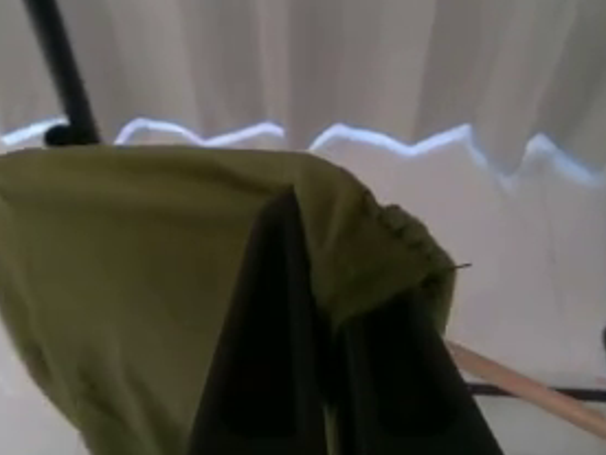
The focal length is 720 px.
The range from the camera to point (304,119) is 1.38 metres.
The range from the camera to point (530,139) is 1.36 metres.
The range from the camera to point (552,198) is 1.42 metres.
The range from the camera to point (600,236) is 1.38 metres.
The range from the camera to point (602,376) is 1.24 metres.
